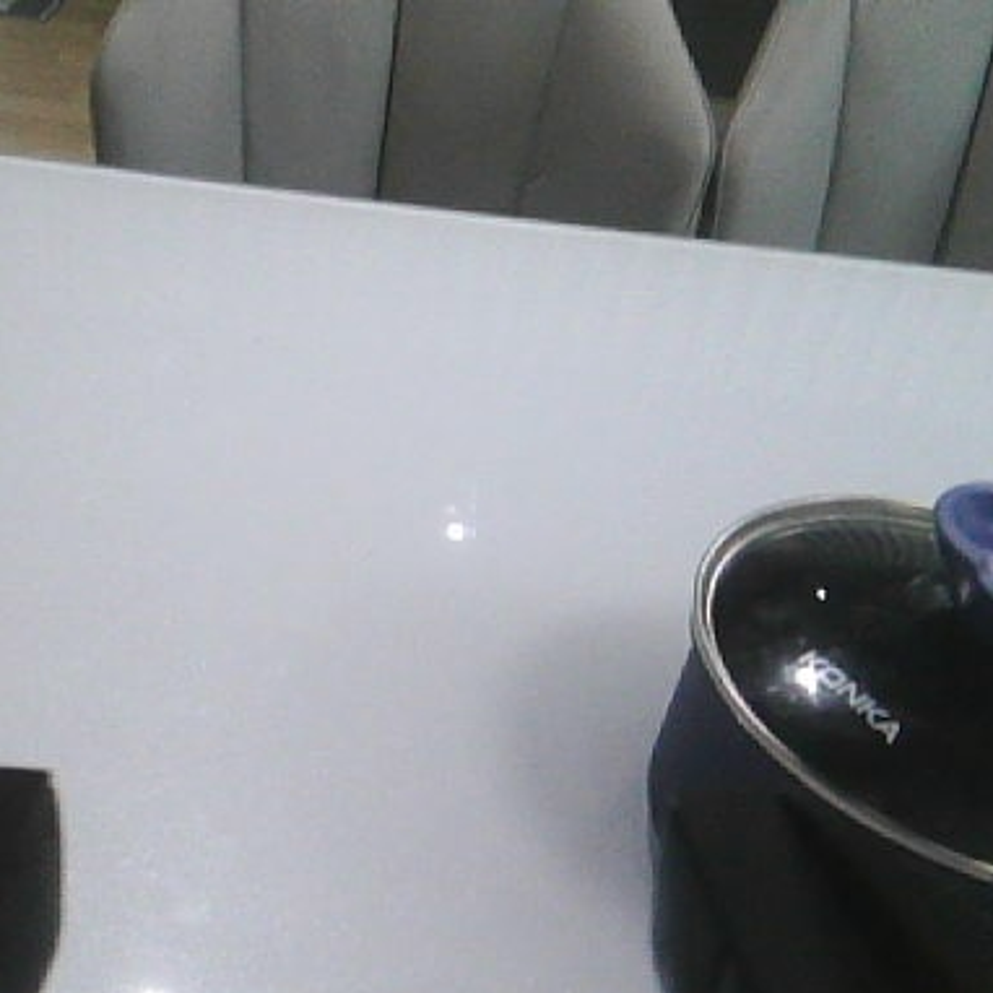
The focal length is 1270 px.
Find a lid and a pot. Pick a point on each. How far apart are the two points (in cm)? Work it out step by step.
Lid: pixel (970, 674), depth ≈ 36.6 cm
Pot: pixel (929, 765), depth ≈ 34.7 cm
Difference across the image ≈ 3.1 cm
Depth difference = 36.6 − 34.7 = 1.9 cm
Distance = √(difference across the image² + depth difference²) = √(3.1² + 1.9²) = 3.6 cm
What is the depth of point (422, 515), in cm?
57.4
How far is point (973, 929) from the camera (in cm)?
8.5
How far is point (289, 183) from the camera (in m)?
1.09
